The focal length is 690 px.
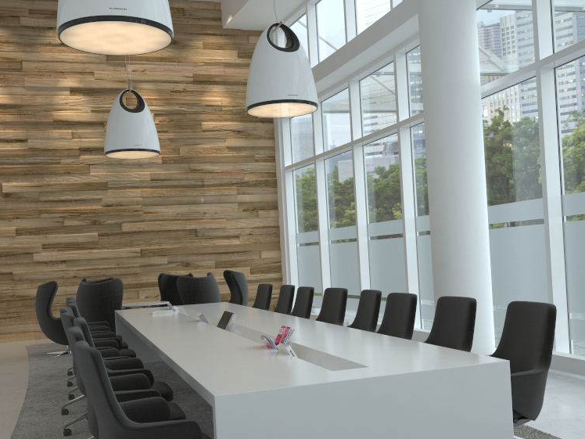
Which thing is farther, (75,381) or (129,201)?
(129,201)

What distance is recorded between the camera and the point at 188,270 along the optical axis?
559 inches

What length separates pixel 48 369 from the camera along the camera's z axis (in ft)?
29.8

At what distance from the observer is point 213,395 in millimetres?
2971

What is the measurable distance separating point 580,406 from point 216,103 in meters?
10.7

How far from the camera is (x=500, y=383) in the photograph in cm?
340

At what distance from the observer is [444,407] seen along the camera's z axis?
330 centimetres

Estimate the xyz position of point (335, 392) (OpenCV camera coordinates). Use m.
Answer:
(0.19, 0.79, 3.13)

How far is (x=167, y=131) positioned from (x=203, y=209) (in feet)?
5.66

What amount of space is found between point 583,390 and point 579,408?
704mm

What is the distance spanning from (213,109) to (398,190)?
543 centimetres

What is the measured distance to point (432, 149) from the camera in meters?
7.88

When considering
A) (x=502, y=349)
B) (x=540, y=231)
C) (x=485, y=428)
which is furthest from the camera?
(x=540, y=231)

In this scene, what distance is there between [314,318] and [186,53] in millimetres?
6059

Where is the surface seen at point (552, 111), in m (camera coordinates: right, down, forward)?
(2.70, -1.12, 7.21)

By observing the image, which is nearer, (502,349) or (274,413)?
(274,413)

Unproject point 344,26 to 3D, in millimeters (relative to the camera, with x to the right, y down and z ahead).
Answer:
(908, -3356, 12250)

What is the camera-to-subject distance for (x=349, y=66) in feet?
36.7

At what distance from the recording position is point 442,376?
3303 millimetres

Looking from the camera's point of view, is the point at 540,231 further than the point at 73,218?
No

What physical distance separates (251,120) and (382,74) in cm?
440

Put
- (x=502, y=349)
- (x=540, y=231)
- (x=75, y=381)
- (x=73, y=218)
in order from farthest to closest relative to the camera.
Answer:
(x=73, y=218), (x=75, y=381), (x=540, y=231), (x=502, y=349)

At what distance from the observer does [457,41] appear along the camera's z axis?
7775 mm
